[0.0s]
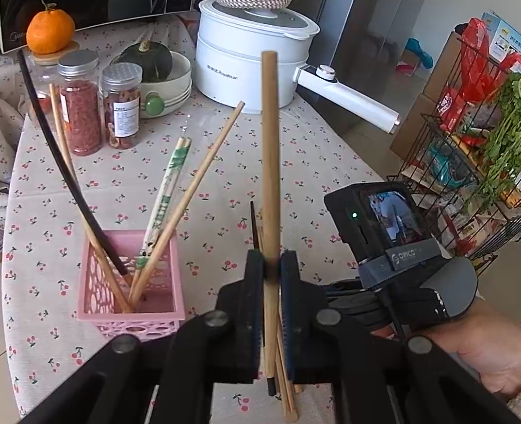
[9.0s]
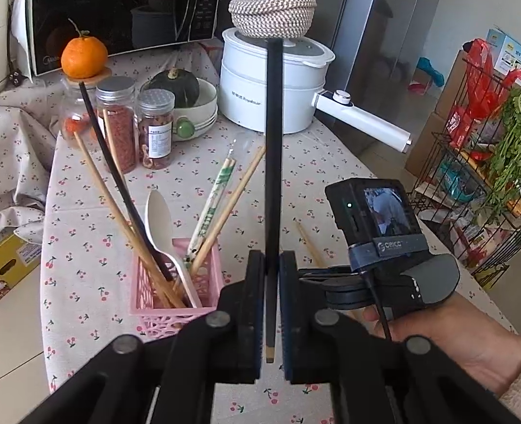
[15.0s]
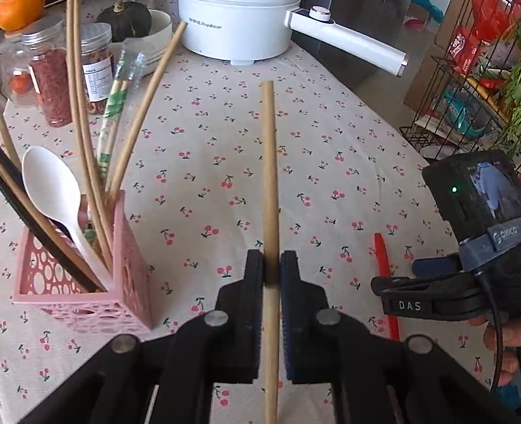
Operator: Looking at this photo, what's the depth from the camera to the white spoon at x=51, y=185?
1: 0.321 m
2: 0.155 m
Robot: 2
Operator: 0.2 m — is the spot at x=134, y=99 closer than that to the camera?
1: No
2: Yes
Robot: 1
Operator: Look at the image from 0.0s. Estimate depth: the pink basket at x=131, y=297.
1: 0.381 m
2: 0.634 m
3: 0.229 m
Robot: 3
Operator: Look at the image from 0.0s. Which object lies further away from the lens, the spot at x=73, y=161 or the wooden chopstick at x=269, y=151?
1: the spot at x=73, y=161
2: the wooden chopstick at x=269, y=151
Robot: 1
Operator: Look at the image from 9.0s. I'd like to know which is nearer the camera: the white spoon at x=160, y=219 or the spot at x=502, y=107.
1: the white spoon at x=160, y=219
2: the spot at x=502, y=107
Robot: 1
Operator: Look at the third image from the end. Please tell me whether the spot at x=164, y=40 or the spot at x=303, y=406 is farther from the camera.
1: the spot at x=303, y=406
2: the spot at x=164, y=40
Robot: 2
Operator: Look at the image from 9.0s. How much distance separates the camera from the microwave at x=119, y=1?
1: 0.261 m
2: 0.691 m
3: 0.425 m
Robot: 3
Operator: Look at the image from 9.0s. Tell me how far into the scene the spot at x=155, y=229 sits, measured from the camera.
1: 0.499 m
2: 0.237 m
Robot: 2
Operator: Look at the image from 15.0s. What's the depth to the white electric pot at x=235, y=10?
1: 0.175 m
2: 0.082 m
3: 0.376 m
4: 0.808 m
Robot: 3
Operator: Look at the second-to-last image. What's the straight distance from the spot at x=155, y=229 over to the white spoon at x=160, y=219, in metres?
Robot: 0.009 m
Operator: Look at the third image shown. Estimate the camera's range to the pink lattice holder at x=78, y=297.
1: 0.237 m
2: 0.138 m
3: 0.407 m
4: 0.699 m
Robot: 2
